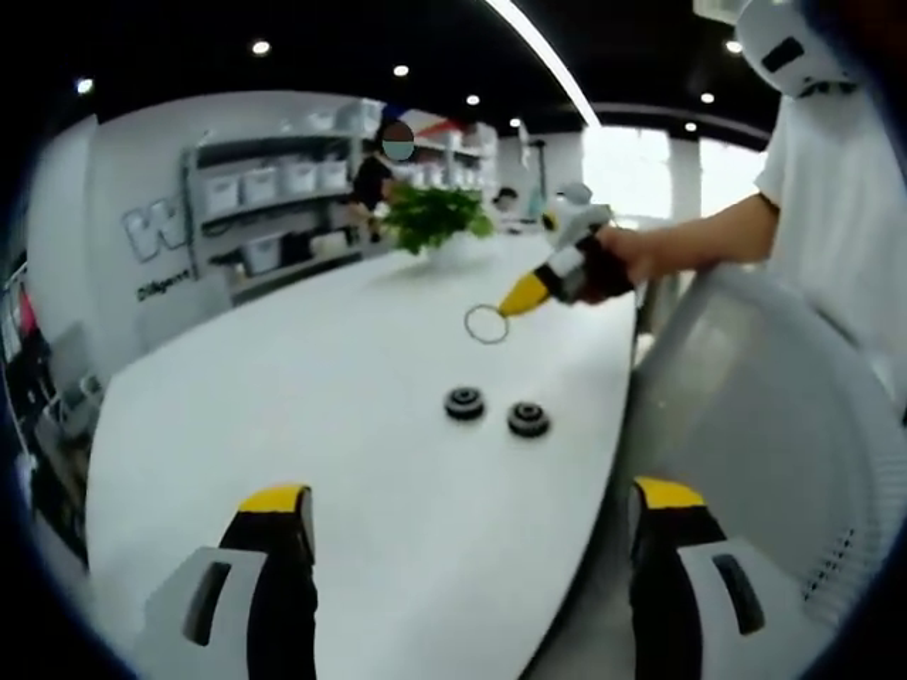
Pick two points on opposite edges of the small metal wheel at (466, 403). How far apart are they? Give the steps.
True size ≈ 4.0 cm
Edges: (445, 403), (483, 403)
Size in the image = 483 − 445 = 38 px
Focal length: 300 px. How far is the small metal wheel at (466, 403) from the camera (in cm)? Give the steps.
Depth = focal length × true size / size in the image = 300 × 4.0 / 38 = 31.6 cm
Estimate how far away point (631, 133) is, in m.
3.585
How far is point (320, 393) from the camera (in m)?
0.374
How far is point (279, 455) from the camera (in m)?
0.268
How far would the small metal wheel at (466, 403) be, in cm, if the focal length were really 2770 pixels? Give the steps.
Depth = focal length × true size / size in the image = 2770 × 4.0 / 38 = 291.6 cm
